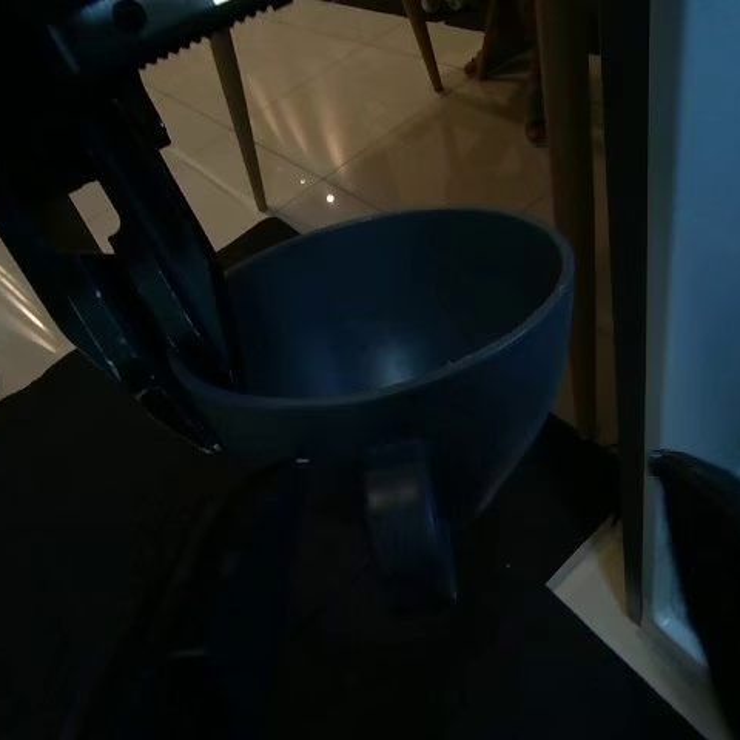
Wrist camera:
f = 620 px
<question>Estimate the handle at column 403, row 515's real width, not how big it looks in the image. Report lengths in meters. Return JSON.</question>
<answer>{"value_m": 0.011}</answer>
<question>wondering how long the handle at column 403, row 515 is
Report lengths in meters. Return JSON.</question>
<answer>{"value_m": 0.026}</answer>
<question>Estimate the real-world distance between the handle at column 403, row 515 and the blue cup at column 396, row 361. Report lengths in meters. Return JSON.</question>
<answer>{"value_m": 0.101}</answer>
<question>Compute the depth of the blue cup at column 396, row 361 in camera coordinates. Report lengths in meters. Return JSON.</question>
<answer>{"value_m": 0.192}</answer>
